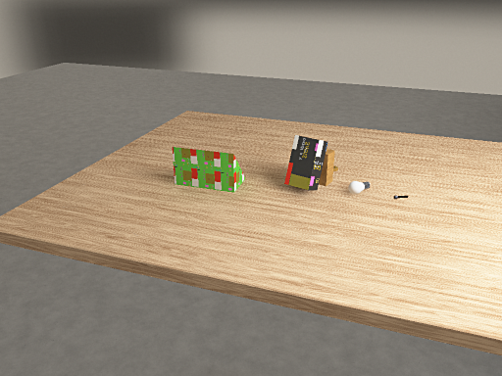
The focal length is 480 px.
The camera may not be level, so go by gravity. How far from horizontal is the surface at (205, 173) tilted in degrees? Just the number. 90
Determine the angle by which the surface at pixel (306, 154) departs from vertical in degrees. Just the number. 21
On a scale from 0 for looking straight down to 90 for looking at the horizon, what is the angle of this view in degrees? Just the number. 65
